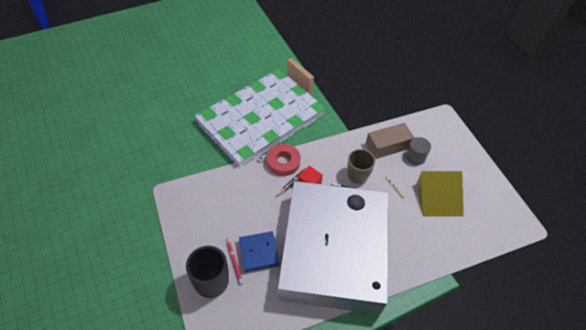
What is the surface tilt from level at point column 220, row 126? 0°.
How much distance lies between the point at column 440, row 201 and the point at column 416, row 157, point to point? 10.7cm.
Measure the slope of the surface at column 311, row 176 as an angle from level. 1°.
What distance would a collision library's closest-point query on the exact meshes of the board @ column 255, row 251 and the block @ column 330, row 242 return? 0.6cm.
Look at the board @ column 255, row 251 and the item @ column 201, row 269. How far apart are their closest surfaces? 2.7cm.
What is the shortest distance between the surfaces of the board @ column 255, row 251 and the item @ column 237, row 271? 0.7cm.
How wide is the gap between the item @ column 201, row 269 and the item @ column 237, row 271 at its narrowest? 1.3cm.
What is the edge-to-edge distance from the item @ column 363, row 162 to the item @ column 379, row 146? 3.0cm.
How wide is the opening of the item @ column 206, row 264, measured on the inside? 5.8cm.
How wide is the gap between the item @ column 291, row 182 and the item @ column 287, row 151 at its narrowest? 0.9cm.
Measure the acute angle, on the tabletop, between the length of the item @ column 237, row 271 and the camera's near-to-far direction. 22°.
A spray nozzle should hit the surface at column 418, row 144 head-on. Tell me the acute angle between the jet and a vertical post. 0°.
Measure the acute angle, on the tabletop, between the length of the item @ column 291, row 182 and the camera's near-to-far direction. 40°.
